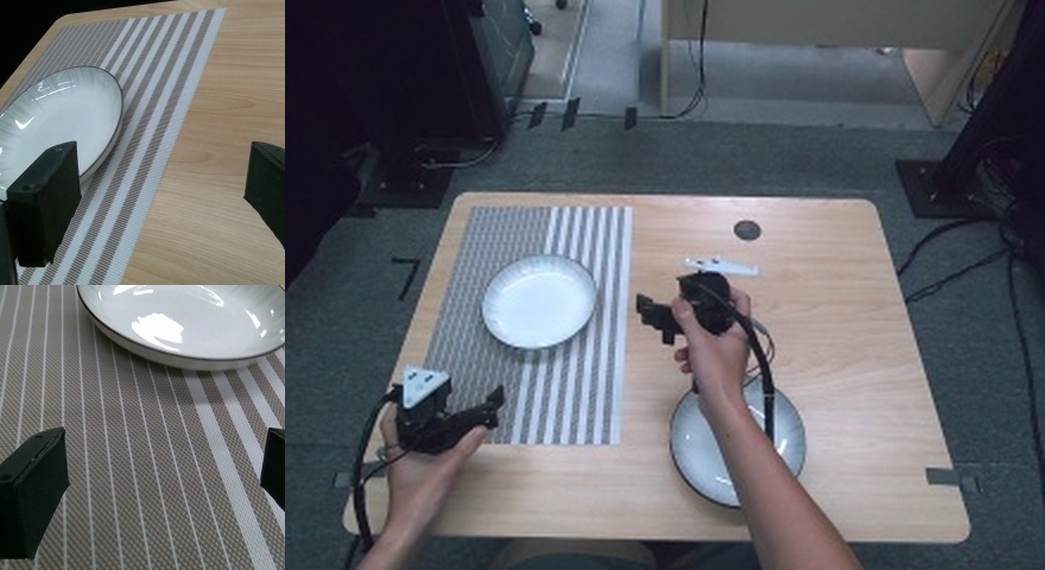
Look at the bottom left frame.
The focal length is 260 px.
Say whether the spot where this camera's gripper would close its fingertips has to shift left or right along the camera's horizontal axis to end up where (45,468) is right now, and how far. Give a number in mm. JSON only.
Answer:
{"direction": "left", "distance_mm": 38}

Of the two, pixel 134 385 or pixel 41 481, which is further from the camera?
pixel 134 385

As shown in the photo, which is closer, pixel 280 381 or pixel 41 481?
pixel 41 481

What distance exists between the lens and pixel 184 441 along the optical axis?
0.16 metres

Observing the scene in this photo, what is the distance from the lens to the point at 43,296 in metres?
0.23

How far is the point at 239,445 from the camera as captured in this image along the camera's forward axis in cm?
16.4

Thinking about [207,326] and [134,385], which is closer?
[134,385]

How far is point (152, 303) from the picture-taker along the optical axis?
0.812 ft

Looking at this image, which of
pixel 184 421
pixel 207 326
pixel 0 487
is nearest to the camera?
pixel 0 487

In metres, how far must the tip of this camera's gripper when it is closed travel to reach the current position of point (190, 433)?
0.06

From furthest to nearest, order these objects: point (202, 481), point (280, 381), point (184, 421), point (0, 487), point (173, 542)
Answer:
point (280, 381) > point (184, 421) > point (202, 481) > point (173, 542) > point (0, 487)

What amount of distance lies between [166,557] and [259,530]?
0.171 feet

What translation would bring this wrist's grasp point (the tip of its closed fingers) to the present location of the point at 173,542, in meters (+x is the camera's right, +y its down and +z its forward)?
(0.006, 0.049, 0.014)

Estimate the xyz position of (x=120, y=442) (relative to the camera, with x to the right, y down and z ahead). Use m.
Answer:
(-0.013, 0.009, 0.157)

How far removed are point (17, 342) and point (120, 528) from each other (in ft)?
0.52

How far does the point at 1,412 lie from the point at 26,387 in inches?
0.94

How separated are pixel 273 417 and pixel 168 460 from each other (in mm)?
87

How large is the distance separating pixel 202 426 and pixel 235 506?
0.05 metres

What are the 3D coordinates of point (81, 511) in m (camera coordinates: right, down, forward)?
(-0.031, 0.043, 0.131)

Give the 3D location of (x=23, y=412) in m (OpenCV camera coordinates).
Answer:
(-0.075, -0.009, 0.161)

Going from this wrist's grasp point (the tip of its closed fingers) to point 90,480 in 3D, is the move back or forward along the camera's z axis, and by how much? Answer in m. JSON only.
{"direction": "forward", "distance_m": 0.028}

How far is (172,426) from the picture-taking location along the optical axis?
16.7 cm

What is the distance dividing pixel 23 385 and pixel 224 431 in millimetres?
139

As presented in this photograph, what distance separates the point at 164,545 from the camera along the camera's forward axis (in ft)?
0.41

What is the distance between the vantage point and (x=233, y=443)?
0.17m

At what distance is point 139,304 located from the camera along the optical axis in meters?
0.24

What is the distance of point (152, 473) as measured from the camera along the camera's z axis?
0.483 feet
